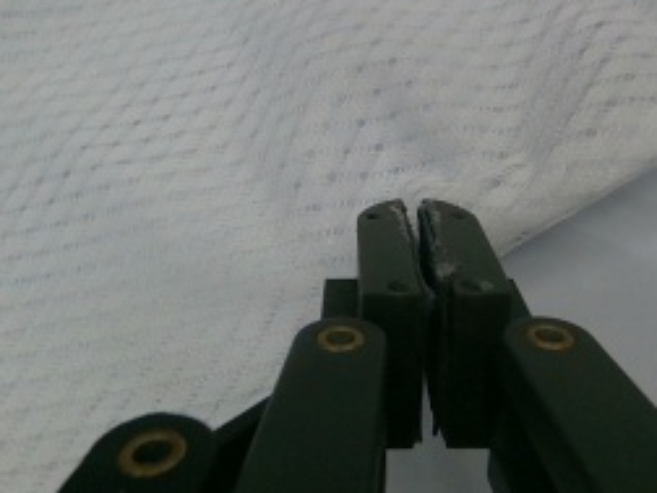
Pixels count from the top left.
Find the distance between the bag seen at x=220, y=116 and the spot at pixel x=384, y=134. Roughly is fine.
40 millimeters
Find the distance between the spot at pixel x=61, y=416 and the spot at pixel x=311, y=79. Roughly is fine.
80 millimeters
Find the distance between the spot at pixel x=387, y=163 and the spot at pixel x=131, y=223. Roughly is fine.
53 millimeters
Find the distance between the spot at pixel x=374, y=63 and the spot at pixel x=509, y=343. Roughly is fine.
72 millimeters
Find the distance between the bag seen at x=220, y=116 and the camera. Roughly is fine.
128 millimeters
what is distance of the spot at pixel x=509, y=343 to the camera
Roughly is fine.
68 millimeters
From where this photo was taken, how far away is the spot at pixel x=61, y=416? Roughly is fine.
105 millimeters
